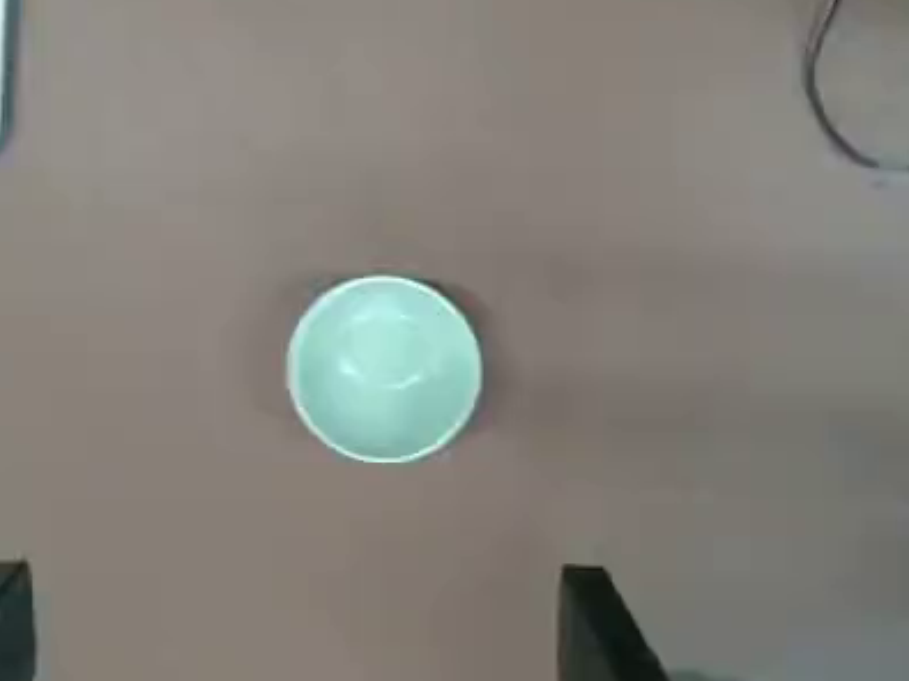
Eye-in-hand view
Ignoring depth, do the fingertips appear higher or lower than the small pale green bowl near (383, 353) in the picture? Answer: lower
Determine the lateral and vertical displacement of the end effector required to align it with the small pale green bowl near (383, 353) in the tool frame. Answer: right by 2.4 cm / down by 4.7 cm
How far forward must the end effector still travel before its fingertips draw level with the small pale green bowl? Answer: about 44.4 cm
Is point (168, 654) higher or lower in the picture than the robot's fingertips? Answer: lower
